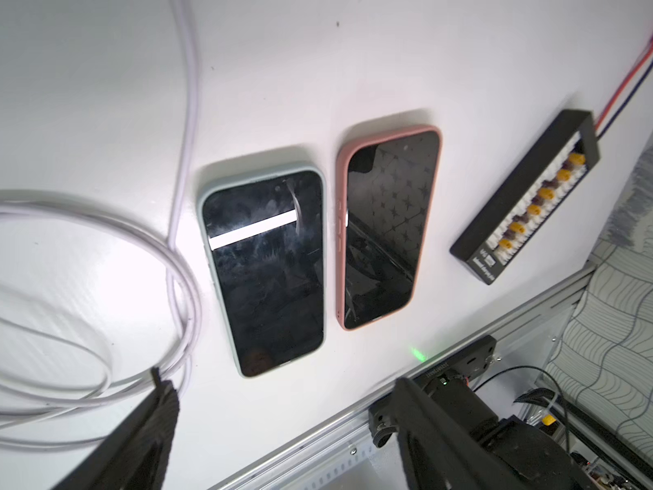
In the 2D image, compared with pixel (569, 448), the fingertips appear higher.
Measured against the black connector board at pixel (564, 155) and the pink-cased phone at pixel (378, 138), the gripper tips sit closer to the pink-cased phone.
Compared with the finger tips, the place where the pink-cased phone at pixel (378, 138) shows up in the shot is higher.
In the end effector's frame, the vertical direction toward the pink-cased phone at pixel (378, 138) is up.
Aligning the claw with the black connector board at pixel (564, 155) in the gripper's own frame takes 0.214 m right and 0.047 m up.
